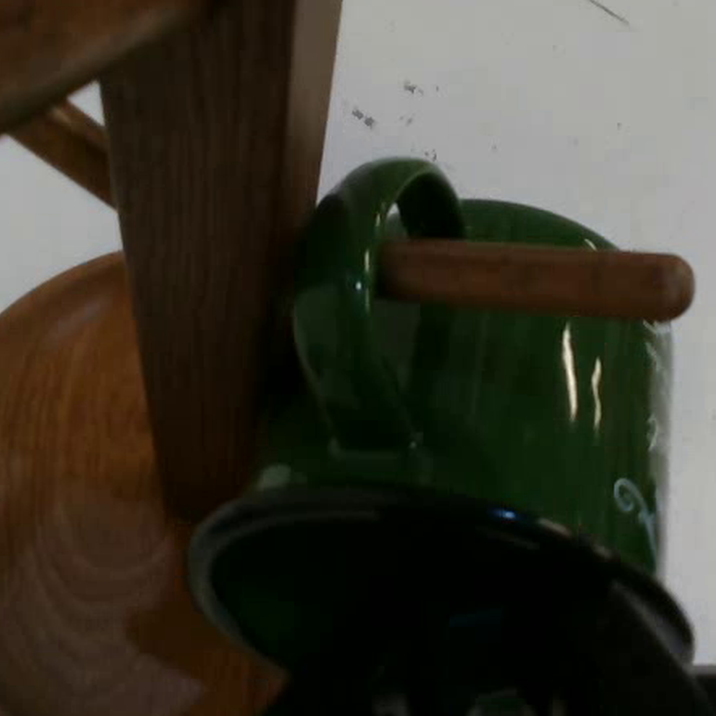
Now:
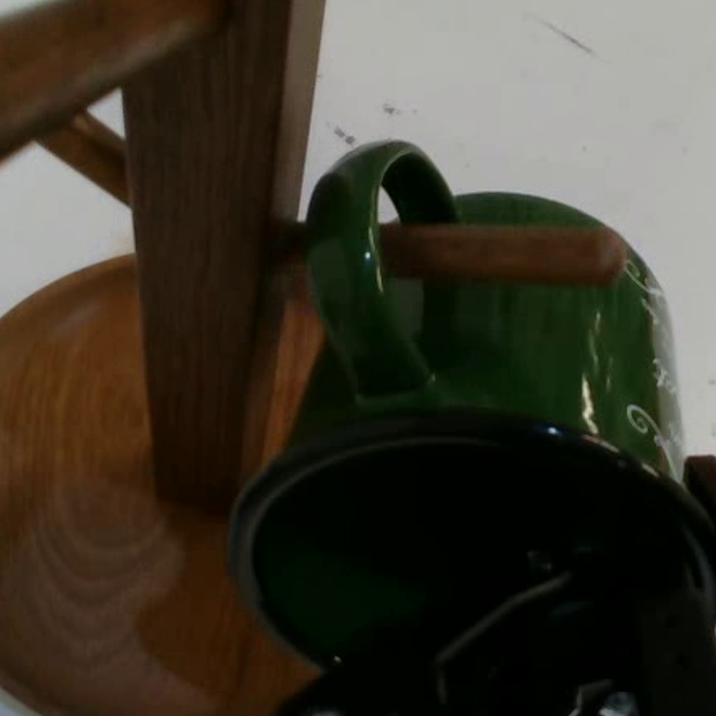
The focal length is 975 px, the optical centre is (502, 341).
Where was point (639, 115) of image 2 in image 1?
[679, 92]
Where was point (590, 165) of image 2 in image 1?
[627, 146]
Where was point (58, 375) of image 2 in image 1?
[60, 377]
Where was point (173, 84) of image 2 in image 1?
[158, 80]
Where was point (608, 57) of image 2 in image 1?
[646, 29]
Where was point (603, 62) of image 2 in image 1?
[641, 34]
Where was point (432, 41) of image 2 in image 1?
[458, 12]
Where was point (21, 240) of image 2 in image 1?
[21, 229]
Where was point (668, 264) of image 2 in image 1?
[710, 253]
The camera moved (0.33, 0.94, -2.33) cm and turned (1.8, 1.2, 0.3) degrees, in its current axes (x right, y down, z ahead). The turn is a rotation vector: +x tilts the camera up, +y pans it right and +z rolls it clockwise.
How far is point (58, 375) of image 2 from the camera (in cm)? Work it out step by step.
Same point in image 1: (60, 377)
Lens distortion: small
Without the rotation = (60, 377) rotated by (-1.8, -1.2, -0.3) degrees = (35, 411)
Disparity in y = 411 - 375 = 36 px
Pixels from centre = 411 - 341 = 70 px
Depth = (focal length * move down - pixels from centre * move ahead) / disparity = (975 * 0.94 - 70 * (-2.33)) / 36 = (916.5 - (-163.1)) / 36 = 1079.6 / 36 = 30.0 cm
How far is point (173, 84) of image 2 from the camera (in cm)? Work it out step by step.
Same point in image 1: (158, 80)
Lens distortion: small
Without the rotation = (158, 80) rotated by (-1.8, -1.2, -0.3) degrees = (136, 113)
Disparity in x = 136 - 173 = -37 px
Pixels from centre = 136 - 502 = -366 px
Depth = (focal length * move right - pixels from centre * move ahead) / disparity = (975 * 0.33 - (-366) * (-2.33)) / (-37) = (321.75 - 852.78) / (-37) = -531.03 / (-37) = 14.4 cm
